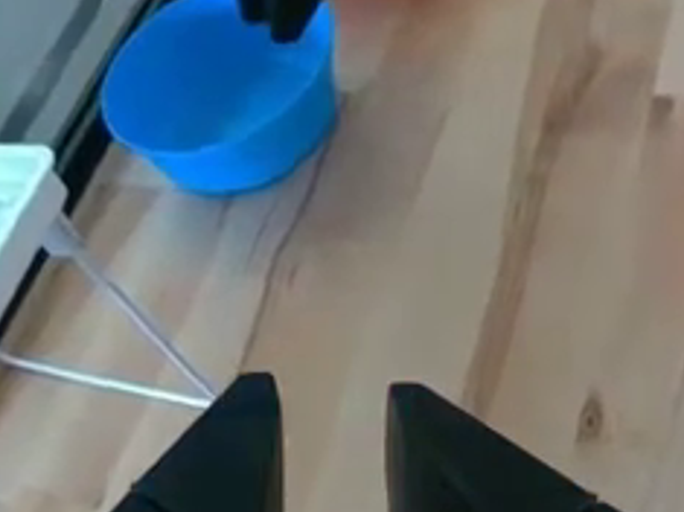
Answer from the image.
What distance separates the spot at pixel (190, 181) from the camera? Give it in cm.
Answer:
44.1cm.
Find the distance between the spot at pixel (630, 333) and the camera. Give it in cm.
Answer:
35.7cm.
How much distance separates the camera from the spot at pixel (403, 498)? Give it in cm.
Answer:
9.6cm.
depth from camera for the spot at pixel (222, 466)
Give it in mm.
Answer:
81mm.
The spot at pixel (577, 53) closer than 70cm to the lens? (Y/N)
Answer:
Y.
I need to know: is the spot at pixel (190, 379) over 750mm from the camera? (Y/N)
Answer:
N.
